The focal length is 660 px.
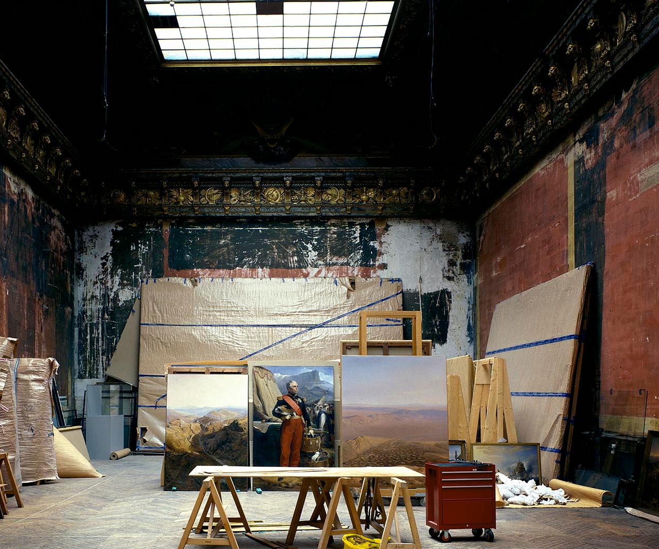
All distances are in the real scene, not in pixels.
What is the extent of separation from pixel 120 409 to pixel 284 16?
8.14 meters

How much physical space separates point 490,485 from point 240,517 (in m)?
2.22

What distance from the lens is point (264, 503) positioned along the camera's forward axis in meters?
7.10

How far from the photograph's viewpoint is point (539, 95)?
984 cm

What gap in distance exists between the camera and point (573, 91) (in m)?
9.03

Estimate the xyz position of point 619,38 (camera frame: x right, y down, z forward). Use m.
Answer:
(3.30, -2.69, 7.85)

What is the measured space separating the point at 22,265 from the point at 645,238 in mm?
9056

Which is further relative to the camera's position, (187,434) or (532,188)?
(532,188)

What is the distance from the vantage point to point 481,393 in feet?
29.8

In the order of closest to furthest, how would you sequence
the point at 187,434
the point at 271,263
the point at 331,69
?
the point at 187,434, the point at 331,69, the point at 271,263

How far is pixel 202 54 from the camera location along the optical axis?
1116cm

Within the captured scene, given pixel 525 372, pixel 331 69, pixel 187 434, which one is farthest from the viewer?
pixel 331 69

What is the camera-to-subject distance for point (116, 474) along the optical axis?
9489 millimetres

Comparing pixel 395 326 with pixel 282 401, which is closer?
pixel 282 401

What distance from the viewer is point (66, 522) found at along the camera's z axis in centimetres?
596

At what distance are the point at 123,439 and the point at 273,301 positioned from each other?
157 inches

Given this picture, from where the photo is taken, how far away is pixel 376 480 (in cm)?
595

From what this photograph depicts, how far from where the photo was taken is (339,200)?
45.4ft

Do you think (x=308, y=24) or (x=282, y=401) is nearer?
(x=282, y=401)

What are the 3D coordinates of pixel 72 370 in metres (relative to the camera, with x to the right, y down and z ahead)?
(-5.22, 1.95, 13.07)

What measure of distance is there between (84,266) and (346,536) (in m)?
10.3

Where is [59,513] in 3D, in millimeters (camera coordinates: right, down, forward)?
(-2719, 2404, 6414)

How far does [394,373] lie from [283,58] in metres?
6.59
